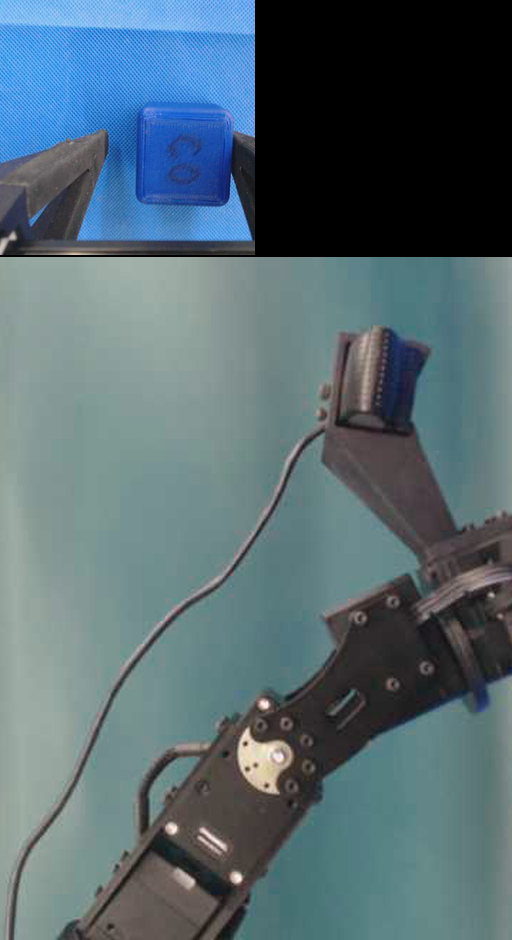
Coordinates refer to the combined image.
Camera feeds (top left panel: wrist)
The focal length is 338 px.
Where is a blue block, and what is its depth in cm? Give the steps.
Position in the image: (184, 154)
Opposite edges: (136, 152), (231, 156)
Span in pixels = sqrt((231 - 136)^2 + (156 - 152)^2) = 95 px
True span ≈ 4.0 cm
Distance = focal length * true span / span in pixels = 338 * 4.0 / 95 = 14.2 cm
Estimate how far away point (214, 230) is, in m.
0.190
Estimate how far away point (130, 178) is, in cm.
18.5
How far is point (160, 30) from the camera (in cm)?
17.4
